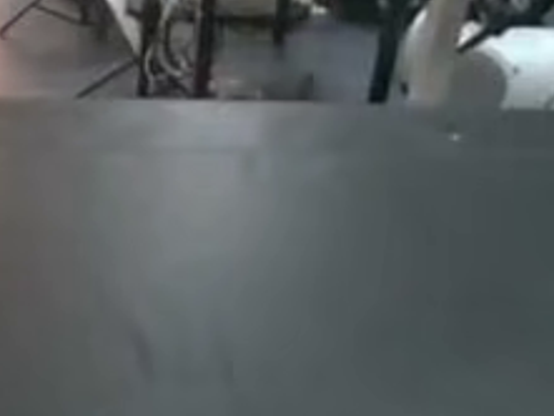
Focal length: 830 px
- viewer distance to pixel (492,389) (inches): 12
- viewer distance to pixel (231,414) (inches): 10
- viewer distance to pixel (382,166) (inches): 17
- viewer distance to pixel (53,304) (inches): 12
